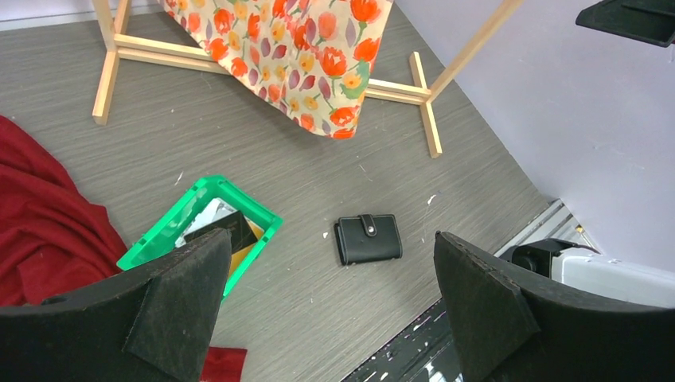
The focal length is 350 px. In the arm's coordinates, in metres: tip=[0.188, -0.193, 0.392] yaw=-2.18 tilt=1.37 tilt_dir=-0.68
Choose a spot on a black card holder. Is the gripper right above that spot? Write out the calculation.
Black card holder: pixel (366, 232)
Going straight down, the gripper lands at: (240, 328)
Gap right in the picture ≈ 0.180 m
Gap up in the picture ≈ 0.151 m
Picture right, in the arm's axes = (cos(yaw), sin(yaw)) = (cos(-2.18), sin(-2.18)) = (-0.572, -0.820)
Picture up, in the arm's axes = (-sin(yaw), cos(yaw)) = (0.820, -0.572)
Move = gap right × picture right + gap up × picture up = 0.180 × (-0.572, -0.820) + 0.151 × (0.820, -0.572) = (0.021, -0.234) m
Goal = tip + move = (0.188, -0.193) + (0.021, -0.234) = (0.209, -0.427) m
Length of the move = √(0.021² + (-0.234)²) = 0.235 m
Lined up (within 0.02 m)? 0.235 ≥ 0.02, so no
